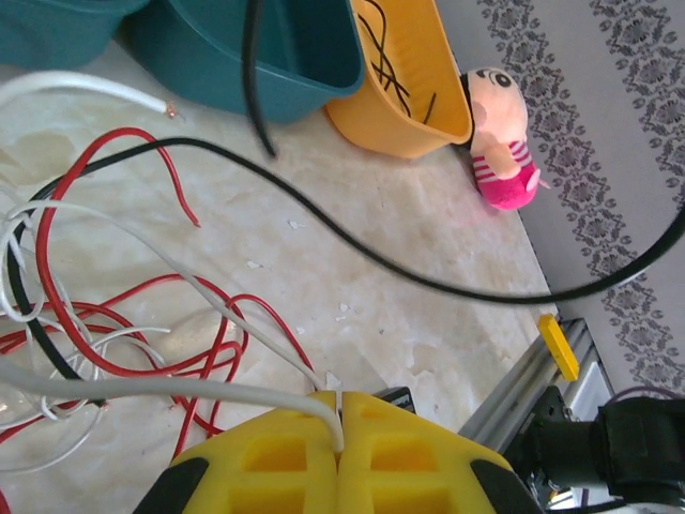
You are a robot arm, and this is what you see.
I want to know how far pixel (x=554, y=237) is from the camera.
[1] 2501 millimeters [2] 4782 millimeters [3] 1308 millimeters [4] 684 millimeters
[4] 684 millimeters
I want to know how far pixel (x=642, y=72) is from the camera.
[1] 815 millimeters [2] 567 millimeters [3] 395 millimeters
[2] 567 millimeters
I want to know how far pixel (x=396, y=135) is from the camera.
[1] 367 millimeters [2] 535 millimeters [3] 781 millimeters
[1] 367 millimeters
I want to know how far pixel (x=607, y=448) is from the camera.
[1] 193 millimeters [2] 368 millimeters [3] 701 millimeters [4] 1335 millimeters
[2] 368 millimeters
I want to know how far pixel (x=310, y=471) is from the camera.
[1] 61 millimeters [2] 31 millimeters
[1] 61 millimeters
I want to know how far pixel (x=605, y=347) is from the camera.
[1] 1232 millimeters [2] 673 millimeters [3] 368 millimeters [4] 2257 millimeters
[2] 673 millimeters
